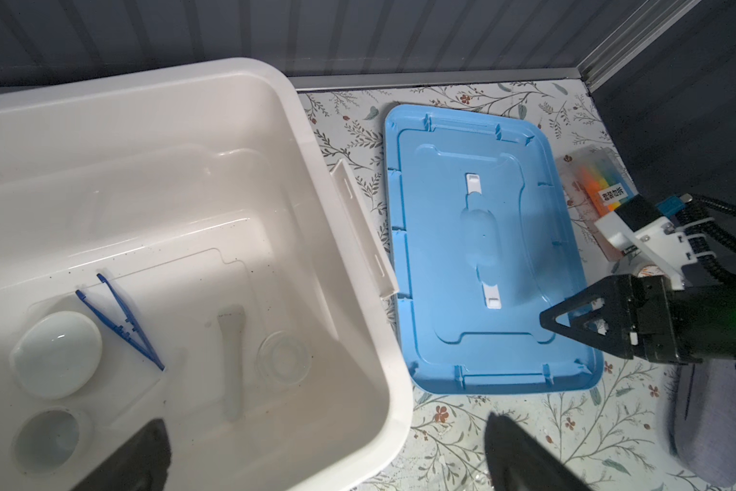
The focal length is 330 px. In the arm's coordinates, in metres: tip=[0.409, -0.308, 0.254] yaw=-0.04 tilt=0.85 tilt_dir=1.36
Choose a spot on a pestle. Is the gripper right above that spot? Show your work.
Pestle: pixel (232, 361)
Going straight down, the gripper lands at: (278, 400)
Error right in the image ≈ -0.045 m
Error up in the image ≈ 0.032 m
Image right, in the arm's axes = (cos(yaw), sin(yaw)) = (cos(-0.04), sin(-0.04)) = (0.999, -0.040)
Image up, in the arm's axes = (-sin(yaw), cos(yaw)) = (0.040, 0.999)
Move = error right * image right + error up * image up = -0.045 * (0.999, -0.040) + 0.032 * (0.040, 0.999) = (-0.044, 0.034) m
Goal = tip + move = (0.409, -0.308) + (-0.044, 0.034) = (0.365, -0.274) m
Length of the move = sqrt((-0.044)^2 + 0.034^2) = 0.056 m
Lined up (within 0.02 m)? 0.056 >= 0.02, so no
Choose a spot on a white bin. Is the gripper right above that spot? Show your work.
White bin: pixel (165, 111)
Going straight down, the gripper lands at: (278, 400)
Error right in the image ≈ -0.083 m
Error up in the image ≈ 0.155 m
Image right, in the arm's axes = (cos(yaw), sin(yaw)) = (cos(-0.04), sin(-0.04)) = (0.999, -0.040)
Image up, in the arm's axes = (-sin(yaw), cos(yaw)) = (0.040, 0.999)
Move = error right * image right + error up * image up = -0.083 * (0.999, -0.040) + 0.155 * (0.040, 0.999) = (-0.077, 0.158) m
Goal = tip + move = (0.409, -0.308) + (-0.077, 0.158) = (0.332, -0.150) m
Length of the move = sqrt((-0.077)^2 + 0.158^2) = 0.176 m
Lined up (within 0.02 m)? 0.176 >= 0.02, so no
